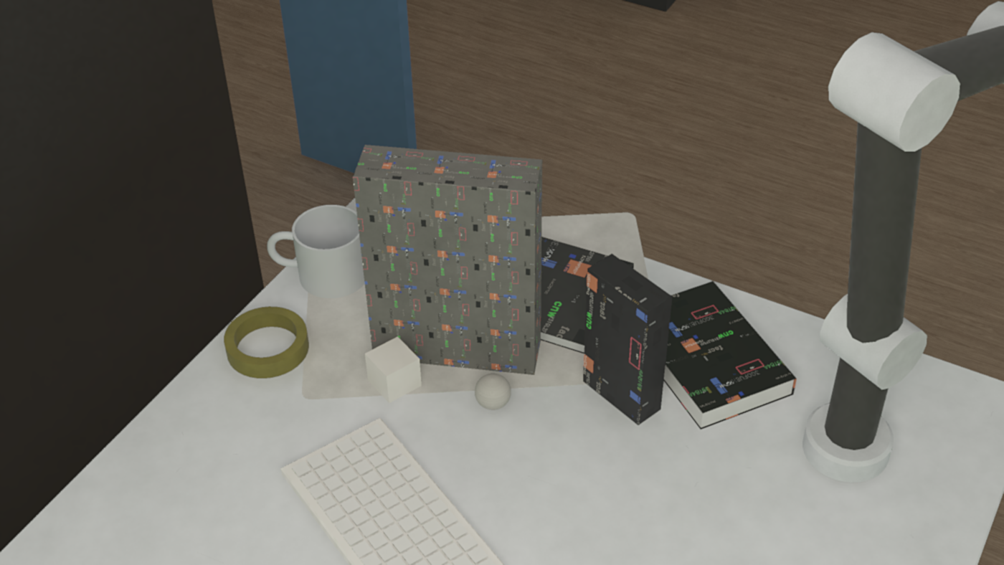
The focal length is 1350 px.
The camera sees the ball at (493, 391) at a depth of 1.55 meters.
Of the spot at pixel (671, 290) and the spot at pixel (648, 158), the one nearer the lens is the spot at pixel (671, 290).
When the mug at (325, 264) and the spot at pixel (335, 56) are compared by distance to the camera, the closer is the mug at (325, 264).
